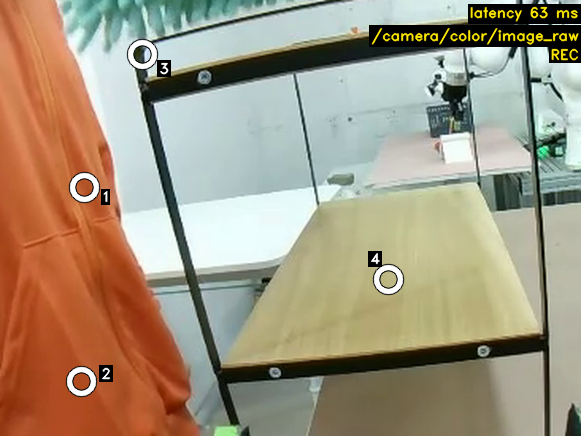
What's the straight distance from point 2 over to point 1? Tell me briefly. Roughly 21.5 centimetres.
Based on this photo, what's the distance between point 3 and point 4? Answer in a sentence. They're about 24.1 centimetres apart.
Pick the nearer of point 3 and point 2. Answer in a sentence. That would be point 3.
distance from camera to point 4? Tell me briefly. Looks like 42.8 centimetres.
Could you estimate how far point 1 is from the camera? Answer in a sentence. The depth is 62.1 centimetres.
